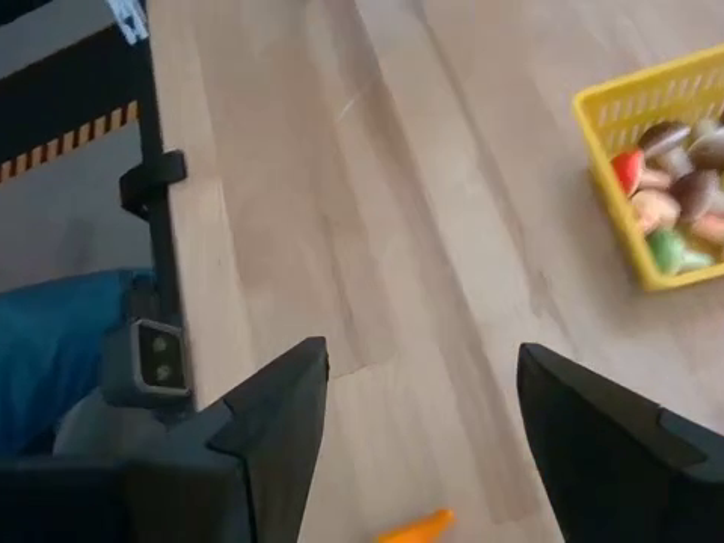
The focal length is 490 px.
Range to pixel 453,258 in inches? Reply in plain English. It's about 11.8 inches away.
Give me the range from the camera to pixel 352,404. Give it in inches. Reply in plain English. Close to 11.4 inches.
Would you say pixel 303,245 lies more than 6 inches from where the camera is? Yes
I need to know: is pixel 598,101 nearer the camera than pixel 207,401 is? Yes
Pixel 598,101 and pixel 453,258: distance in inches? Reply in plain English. Somewhere around 4.6 inches.
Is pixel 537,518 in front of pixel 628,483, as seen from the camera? No
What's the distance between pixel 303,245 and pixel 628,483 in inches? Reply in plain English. They're about 11.1 inches apart.
